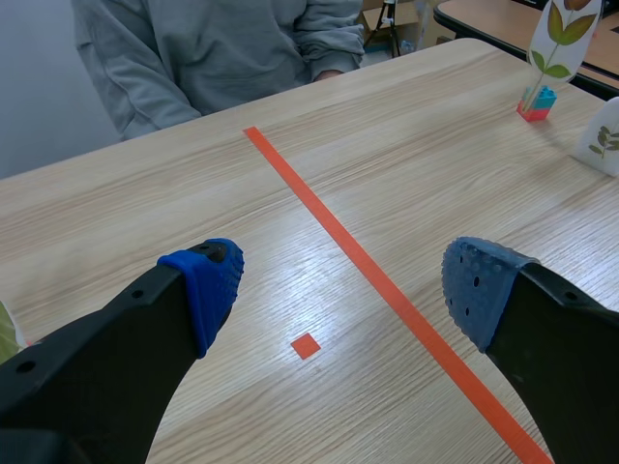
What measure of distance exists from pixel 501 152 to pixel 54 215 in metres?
0.58

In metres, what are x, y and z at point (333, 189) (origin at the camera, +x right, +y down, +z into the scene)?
(0.026, -0.063, 0.477)

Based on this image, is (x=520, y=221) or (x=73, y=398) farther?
(x=520, y=221)

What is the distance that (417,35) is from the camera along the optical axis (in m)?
2.18

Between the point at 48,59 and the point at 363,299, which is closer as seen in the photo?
the point at 363,299

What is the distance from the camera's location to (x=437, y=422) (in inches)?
12.06

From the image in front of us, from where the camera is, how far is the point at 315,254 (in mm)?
413

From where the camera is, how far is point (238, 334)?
35.2 centimetres

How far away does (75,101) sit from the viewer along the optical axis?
3.260ft

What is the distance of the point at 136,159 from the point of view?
0.51 m

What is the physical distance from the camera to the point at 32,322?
14.02 inches

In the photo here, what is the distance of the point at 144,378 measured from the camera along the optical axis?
0.09m

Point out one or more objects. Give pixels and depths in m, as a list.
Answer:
- bench [117,222]: 0.436 m
- small block [536,101]: 0.561 m

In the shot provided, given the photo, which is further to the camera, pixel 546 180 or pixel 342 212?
pixel 546 180

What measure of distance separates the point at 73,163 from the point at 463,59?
68.0cm

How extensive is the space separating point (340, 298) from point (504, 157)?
1.082 ft

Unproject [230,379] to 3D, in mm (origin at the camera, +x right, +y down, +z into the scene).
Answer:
(-71, 120, 326)

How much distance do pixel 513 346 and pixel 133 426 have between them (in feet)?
0.31
